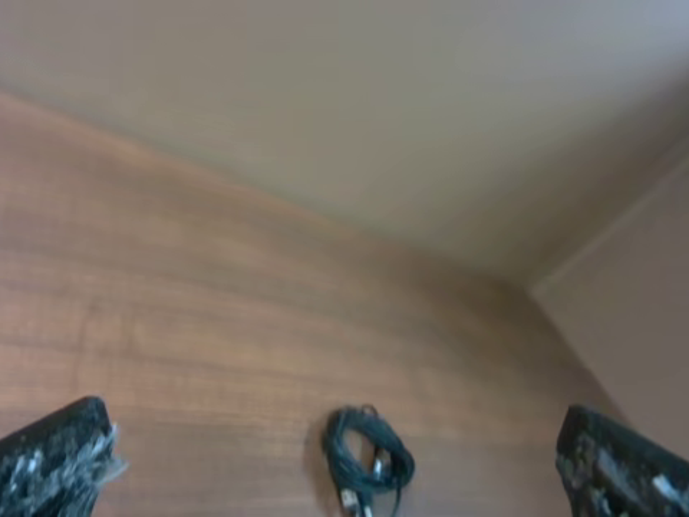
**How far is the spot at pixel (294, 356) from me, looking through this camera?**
47.7 cm

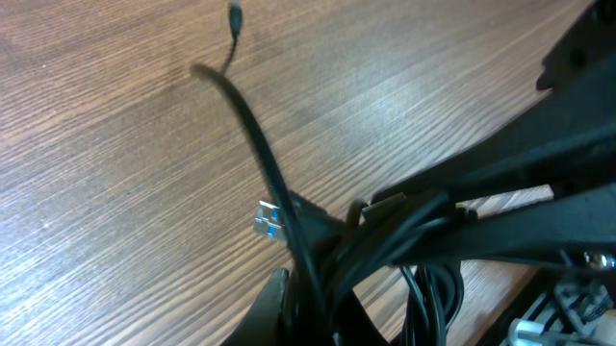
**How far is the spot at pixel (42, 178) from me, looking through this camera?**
20.7 cm

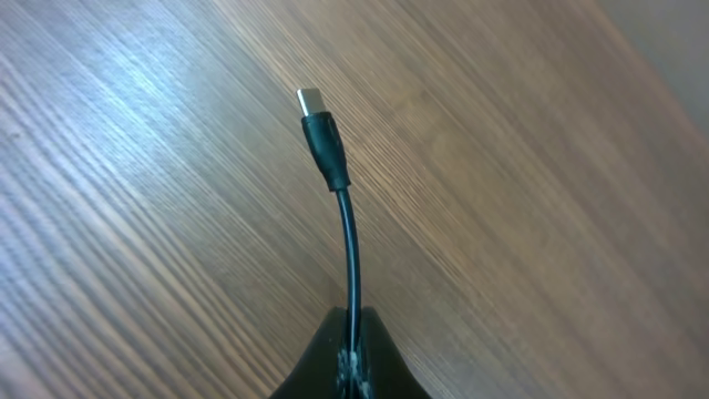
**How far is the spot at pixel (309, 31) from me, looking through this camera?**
28.2 cm

